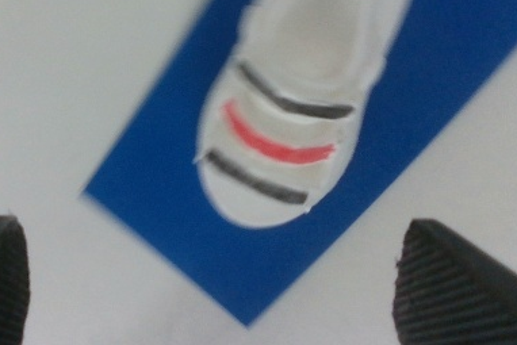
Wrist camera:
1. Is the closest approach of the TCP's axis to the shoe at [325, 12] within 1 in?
No
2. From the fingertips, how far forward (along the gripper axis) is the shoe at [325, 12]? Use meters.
0.13 m
